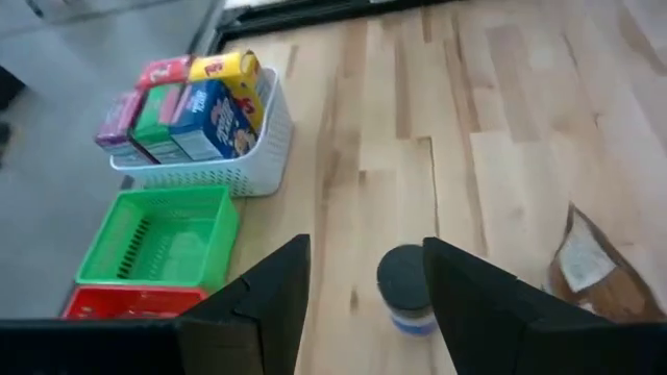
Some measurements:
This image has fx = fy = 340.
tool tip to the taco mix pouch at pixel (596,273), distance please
20.5 centimetres

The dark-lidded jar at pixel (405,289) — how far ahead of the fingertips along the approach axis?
8.6 centimetres

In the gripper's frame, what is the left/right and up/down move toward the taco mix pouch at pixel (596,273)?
right 16.5 centimetres, then down 7.4 centimetres

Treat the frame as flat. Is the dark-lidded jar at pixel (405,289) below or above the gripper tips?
below

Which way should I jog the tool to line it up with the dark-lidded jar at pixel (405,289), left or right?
right

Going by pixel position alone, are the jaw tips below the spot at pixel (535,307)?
no

